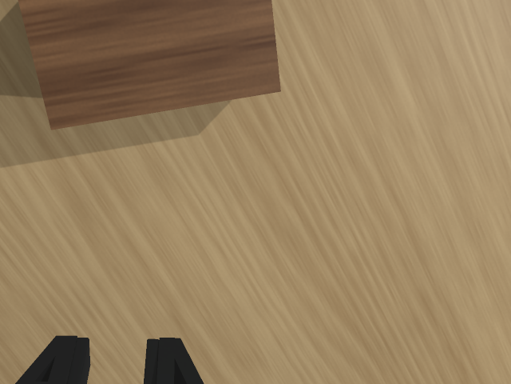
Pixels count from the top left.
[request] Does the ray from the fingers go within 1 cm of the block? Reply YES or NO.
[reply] NO
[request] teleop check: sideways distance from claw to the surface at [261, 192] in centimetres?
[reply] 3.7 right
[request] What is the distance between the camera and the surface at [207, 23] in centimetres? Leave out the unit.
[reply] 17.6
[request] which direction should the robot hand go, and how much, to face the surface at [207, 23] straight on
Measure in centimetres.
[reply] 1.7 right and 4.0 up
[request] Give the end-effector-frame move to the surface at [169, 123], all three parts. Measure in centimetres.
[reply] 0.7 right, 0.3 up and 10.9 forward
